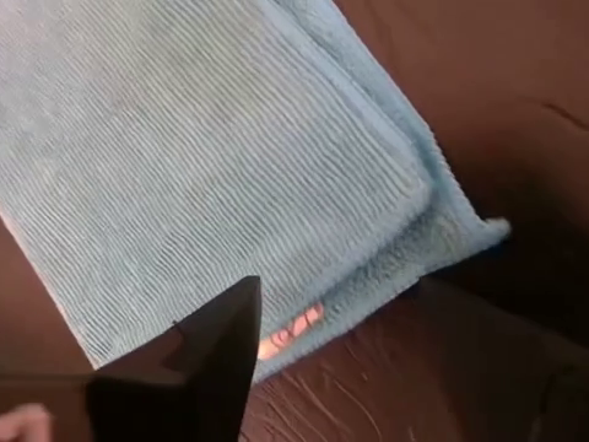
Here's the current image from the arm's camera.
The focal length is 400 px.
**Question:** Find the depth of the spot at pixel (420, 135). (in m)
**Answer:** Looks like 0.102m.

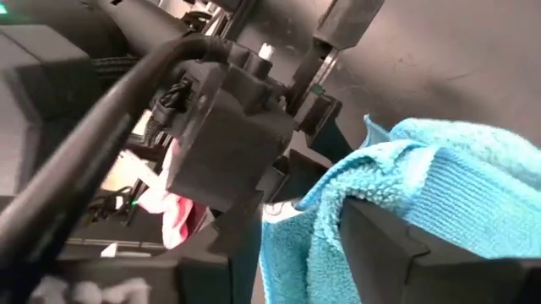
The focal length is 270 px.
**Question:** Find the depth of the spot at pixel (314, 26). (in m)
**Answer:** Looks like 0.316m.

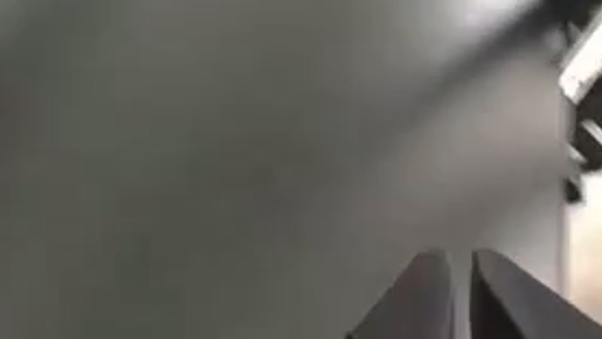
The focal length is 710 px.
**Question:** Find the depth of the spot at pixel (487, 311). (in m)
**Answer:** Looks like 0.088m.

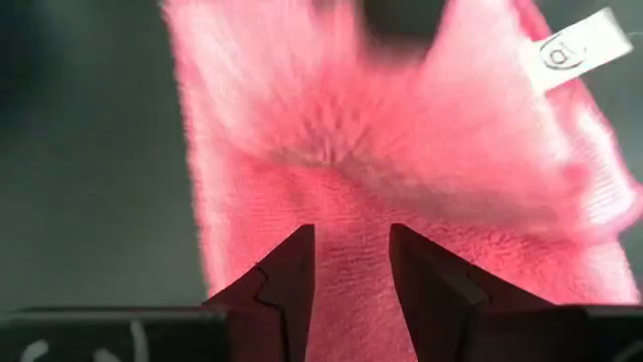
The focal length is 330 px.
**Question:** Find the depth of the spot at pixel (51, 103). (in m)
**Answer:** Looks like 0.140m.

